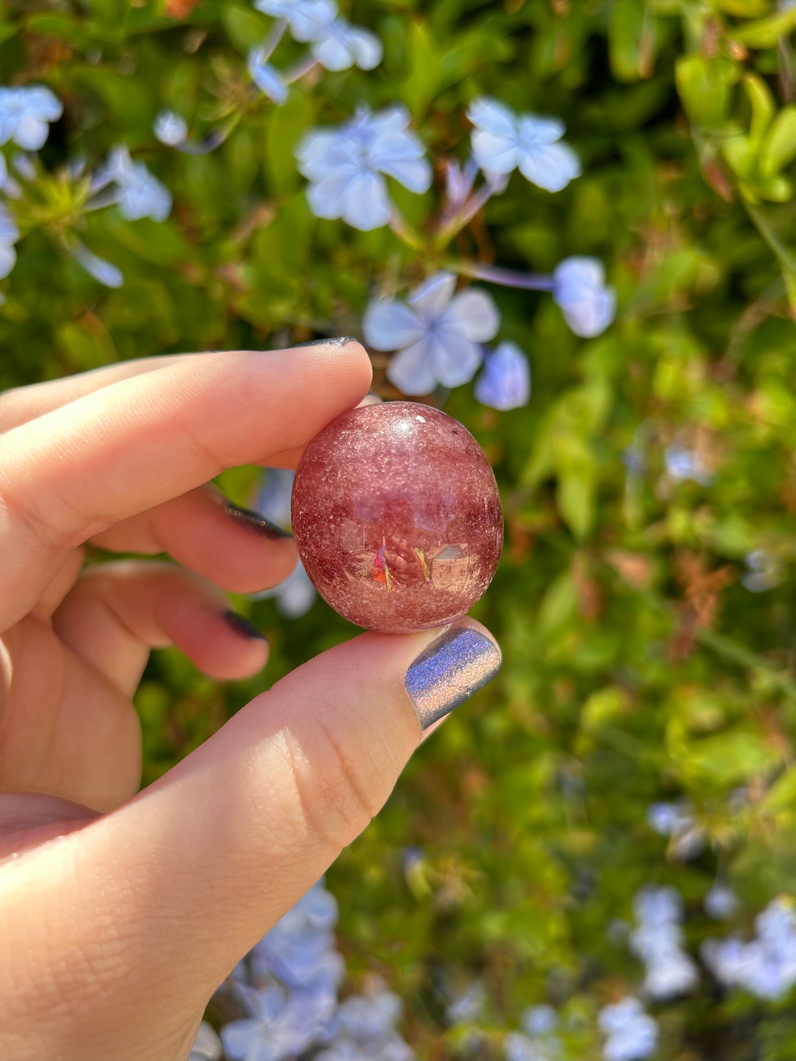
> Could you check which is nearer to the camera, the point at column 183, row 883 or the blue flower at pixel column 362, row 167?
The point at column 183, row 883
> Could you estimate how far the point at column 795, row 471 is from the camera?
About 26.1 cm
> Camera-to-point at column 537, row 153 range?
About 20.8 cm
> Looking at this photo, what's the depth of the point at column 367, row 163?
About 20.0 cm
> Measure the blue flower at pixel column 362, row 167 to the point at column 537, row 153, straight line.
About 3.4 cm
